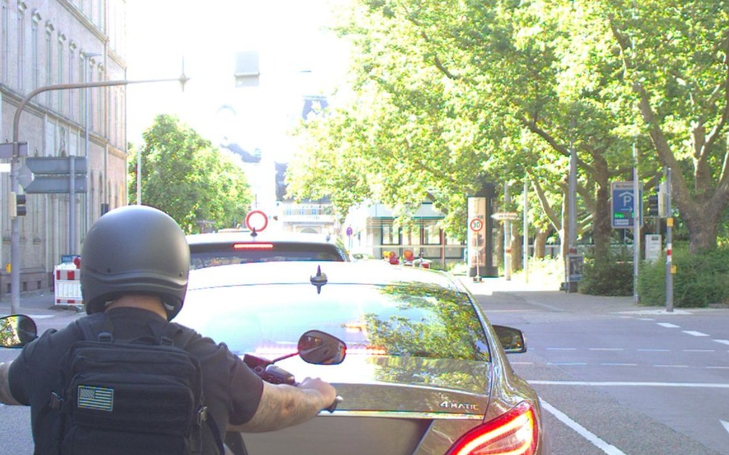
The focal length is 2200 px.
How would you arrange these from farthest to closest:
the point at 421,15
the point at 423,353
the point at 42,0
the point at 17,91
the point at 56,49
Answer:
the point at 421,15, the point at 56,49, the point at 42,0, the point at 17,91, the point at 423,353

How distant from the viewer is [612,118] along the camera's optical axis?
227 ft

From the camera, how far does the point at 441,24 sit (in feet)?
247

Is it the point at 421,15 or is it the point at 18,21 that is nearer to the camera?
the point at 18,21

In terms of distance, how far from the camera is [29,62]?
63424mm

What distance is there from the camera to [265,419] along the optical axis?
204 inches

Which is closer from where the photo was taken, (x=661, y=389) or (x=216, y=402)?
(x=216, y=402)

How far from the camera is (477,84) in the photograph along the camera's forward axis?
72.6 meters

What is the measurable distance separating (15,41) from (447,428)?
54.1 meters

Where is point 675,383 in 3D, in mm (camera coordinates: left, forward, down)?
(-3514, 24854, 1753)

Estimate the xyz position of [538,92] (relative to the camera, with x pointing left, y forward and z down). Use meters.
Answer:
(-6.15, 78.05, -4.73)

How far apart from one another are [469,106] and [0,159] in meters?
20.7

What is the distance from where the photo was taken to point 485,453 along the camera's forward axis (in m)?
7.98

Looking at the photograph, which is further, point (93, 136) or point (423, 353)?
point (93, 136)

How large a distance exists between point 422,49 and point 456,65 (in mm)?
2224

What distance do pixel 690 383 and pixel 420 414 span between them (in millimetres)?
17296

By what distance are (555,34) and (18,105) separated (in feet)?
48.9

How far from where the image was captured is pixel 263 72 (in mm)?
51872

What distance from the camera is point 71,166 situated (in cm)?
6465

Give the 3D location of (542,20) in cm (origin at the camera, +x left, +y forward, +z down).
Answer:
(-485, 6012, -560)

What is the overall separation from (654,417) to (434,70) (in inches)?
2267

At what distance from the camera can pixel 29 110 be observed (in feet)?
206

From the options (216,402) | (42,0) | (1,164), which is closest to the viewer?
(216,402)
